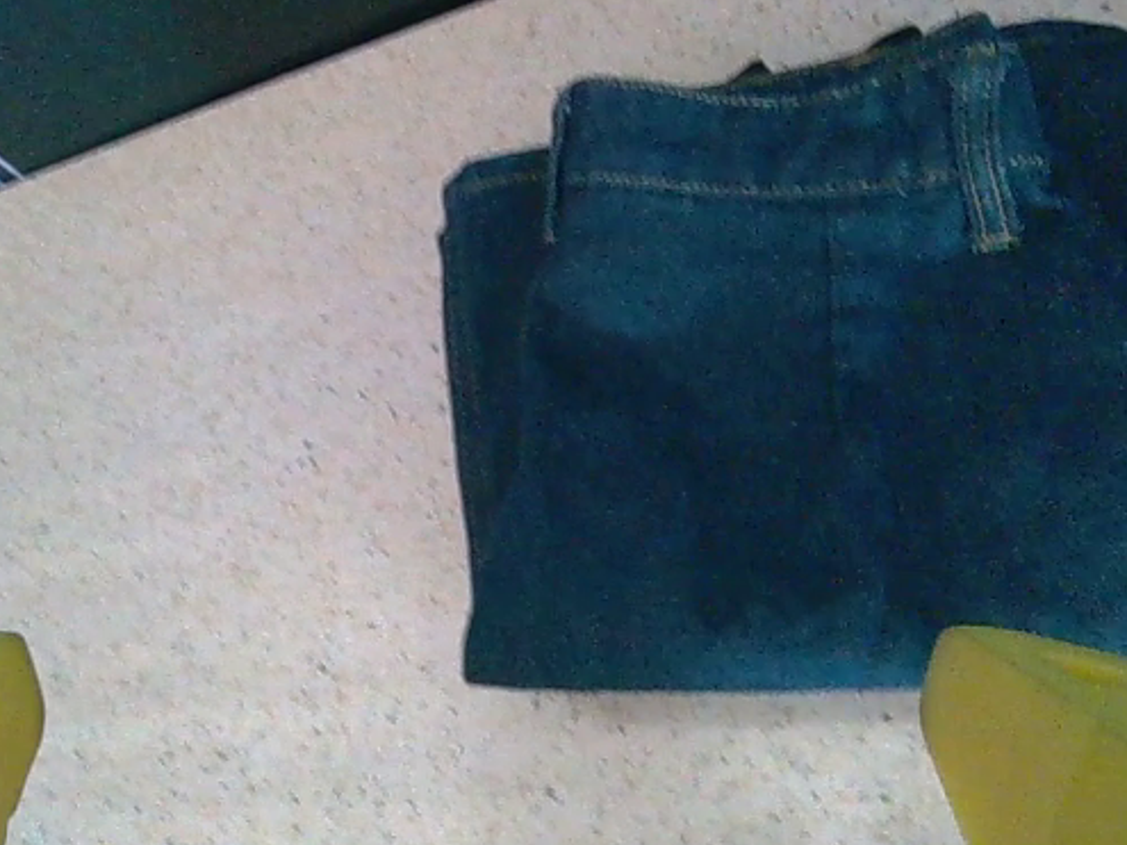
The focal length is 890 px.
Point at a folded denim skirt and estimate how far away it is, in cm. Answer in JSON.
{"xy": [827, 404], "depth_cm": 28.0}
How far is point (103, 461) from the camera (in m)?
0.49
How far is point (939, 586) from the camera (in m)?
0.25
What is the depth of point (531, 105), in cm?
46.9
